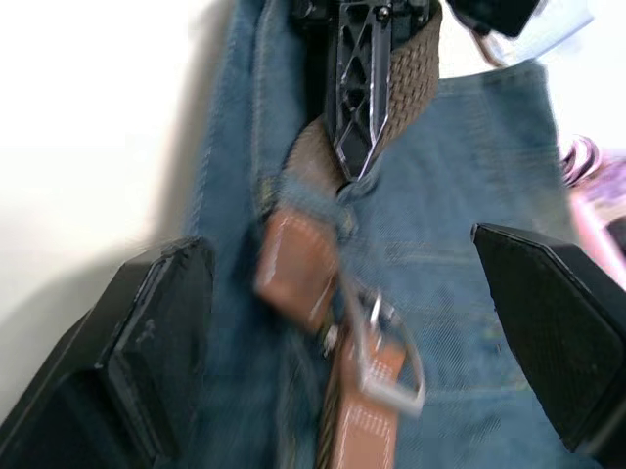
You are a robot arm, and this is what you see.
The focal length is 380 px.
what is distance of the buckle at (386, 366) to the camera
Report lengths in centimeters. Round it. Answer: Maybe 11 centimeters.
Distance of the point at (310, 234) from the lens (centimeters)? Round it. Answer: I'd say 13 centimeters.
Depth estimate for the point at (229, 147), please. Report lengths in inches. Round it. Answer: Somewhere near 5 inches.
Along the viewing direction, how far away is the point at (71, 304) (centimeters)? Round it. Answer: It's roughly 10 centimeters from the lens.
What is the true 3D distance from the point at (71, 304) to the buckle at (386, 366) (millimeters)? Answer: Just about 89 millimeters.
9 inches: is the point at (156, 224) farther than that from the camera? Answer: No
